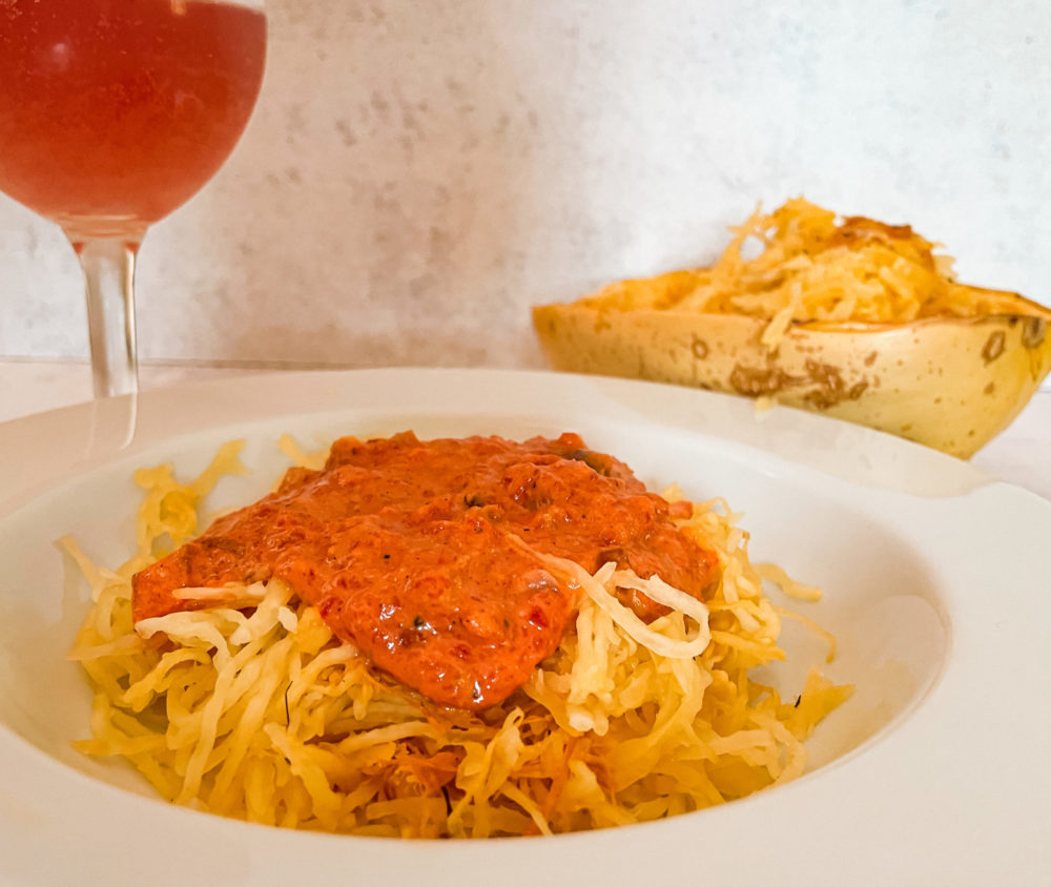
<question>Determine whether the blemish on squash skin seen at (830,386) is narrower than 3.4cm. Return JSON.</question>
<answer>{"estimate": true}</answer>
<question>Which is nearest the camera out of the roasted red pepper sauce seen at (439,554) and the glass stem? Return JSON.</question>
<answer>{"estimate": "roasted red pepper sauce"}</answer>
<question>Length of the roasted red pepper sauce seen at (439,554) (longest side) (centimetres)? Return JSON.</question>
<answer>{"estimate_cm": 12.4}</answer>
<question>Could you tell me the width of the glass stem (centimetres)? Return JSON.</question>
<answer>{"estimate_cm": 1.2}</answer>
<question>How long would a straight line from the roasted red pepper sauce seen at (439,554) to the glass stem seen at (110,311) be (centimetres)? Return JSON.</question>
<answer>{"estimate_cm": 13.7}</answer>
